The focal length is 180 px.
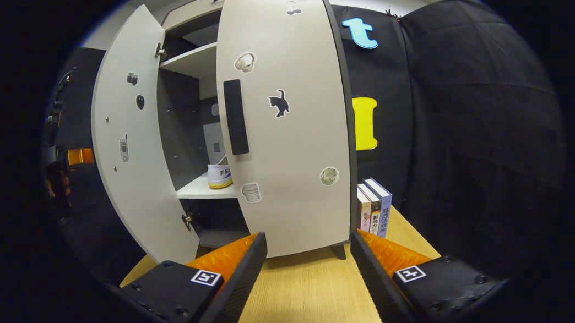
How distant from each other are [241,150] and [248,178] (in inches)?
3.10

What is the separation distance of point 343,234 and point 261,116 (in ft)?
1.339

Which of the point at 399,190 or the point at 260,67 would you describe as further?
the point at 399,190

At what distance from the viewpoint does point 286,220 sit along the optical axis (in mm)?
393

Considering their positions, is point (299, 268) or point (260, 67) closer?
point (260, 67)

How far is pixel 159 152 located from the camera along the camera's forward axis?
39.2 cm

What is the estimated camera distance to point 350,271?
423 millimetres

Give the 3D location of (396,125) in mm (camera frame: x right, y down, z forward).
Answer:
(618, -231, 847)

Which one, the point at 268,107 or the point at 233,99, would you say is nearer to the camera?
the point at 233,99

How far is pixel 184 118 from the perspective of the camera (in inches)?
20.95

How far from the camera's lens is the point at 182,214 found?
44.3 centimetres

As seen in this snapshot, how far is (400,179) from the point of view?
94.6 cm

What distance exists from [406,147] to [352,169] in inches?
29.92

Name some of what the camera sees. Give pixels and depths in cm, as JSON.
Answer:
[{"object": "shelf", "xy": [201, 189], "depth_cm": 47.2}]

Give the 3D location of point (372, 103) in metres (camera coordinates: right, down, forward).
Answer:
(0.450, -0.351, 0.813)

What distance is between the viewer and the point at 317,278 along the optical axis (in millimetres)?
422

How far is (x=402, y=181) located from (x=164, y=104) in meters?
1.289

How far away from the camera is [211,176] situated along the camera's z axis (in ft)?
1.506
